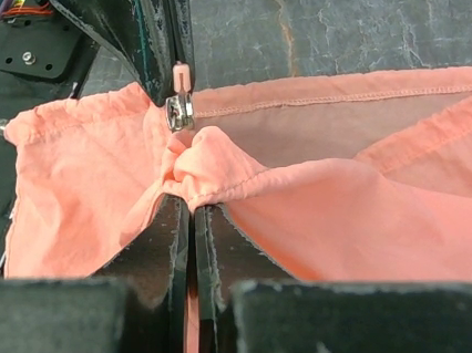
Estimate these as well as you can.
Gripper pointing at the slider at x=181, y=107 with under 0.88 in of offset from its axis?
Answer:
yes
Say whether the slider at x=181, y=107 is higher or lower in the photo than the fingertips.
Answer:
higher
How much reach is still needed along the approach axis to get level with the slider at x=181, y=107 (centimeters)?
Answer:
2.8
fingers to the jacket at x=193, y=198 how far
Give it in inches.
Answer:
1.0
